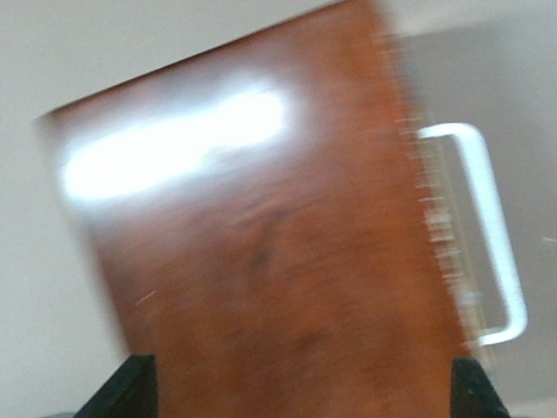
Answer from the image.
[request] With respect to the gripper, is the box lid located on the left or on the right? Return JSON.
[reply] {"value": "left"}
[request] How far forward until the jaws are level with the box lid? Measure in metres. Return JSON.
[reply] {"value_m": 0.176}
